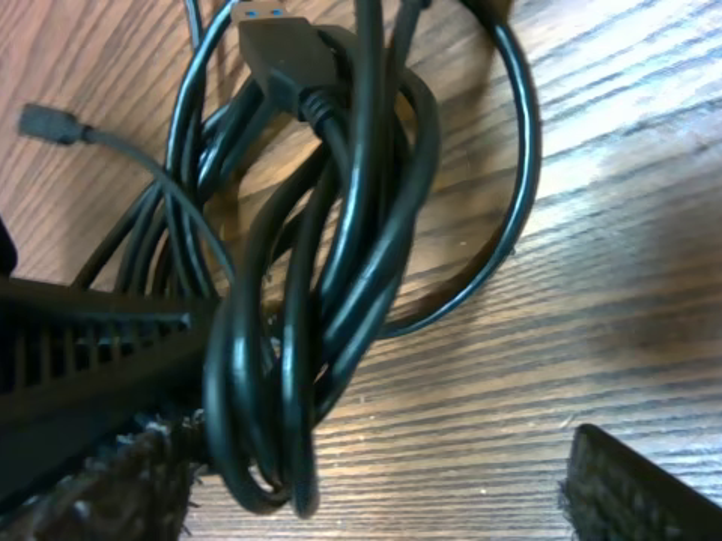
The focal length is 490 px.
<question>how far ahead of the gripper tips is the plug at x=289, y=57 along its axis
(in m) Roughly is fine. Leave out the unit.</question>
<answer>0.05</answer>
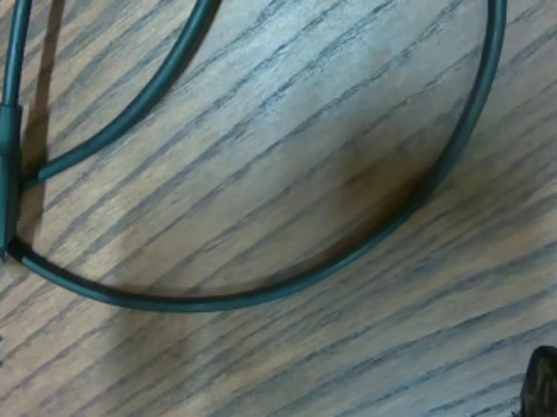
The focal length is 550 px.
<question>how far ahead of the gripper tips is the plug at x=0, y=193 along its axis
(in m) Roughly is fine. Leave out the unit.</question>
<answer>0.06</answer>
